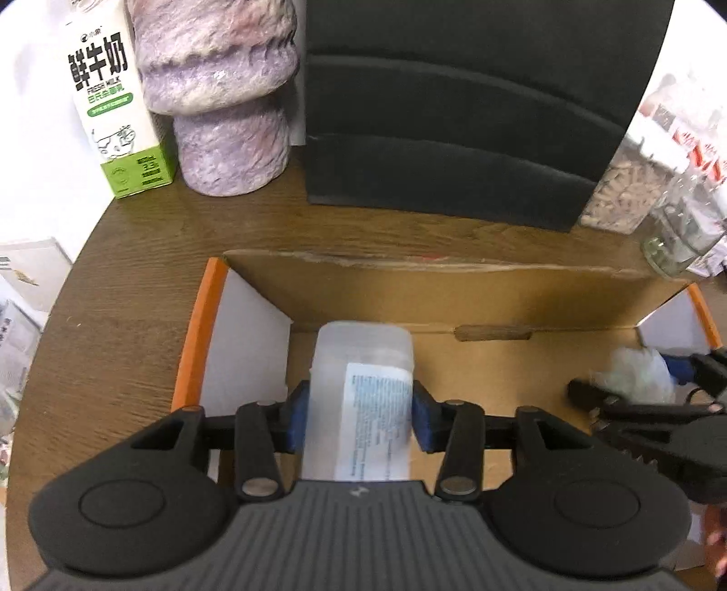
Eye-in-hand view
Prompt: Report the point-to-point distance between the black paper bag located at (477, 114) and the purple vase located at (218, 91). Use millimetres.
Response: 185

Prompt: Depth of the black paper bag located at (477, 114) from the viewer (millimetres)?
Response: 209

Prompt: How much distance lies between the open cardboard box located at (455, 291) and the printed label located at (364, 400), point to point (millimetres)?
Response: 88

Prompt: Need depth of the milk carton located at (118, 100) from the camera. Use millimetres.
Response: 199

